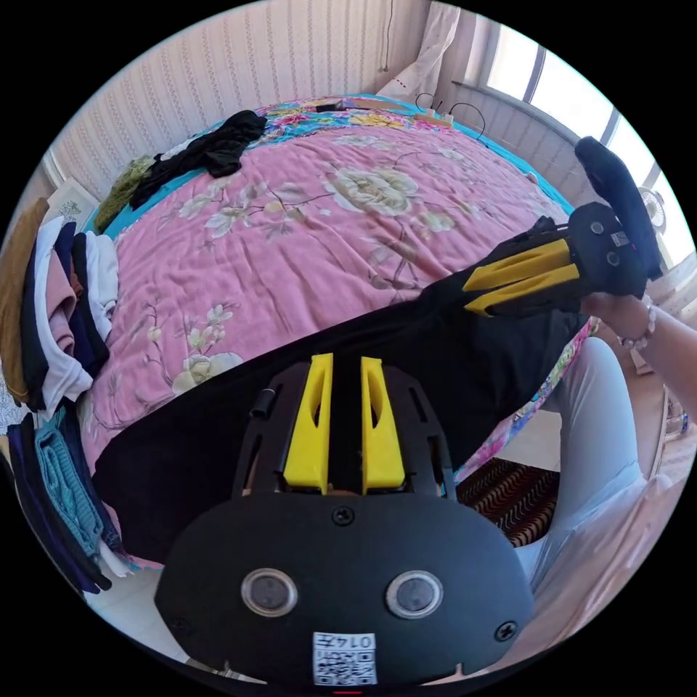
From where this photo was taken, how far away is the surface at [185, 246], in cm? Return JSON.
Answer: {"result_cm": 29.0}
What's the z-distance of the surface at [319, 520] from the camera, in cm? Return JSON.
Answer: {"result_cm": 4.5}
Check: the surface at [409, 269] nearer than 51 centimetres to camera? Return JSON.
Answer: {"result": true}
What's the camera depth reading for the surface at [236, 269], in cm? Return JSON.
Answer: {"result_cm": 28.0}
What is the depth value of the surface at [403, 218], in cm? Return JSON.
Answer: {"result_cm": 31.8}
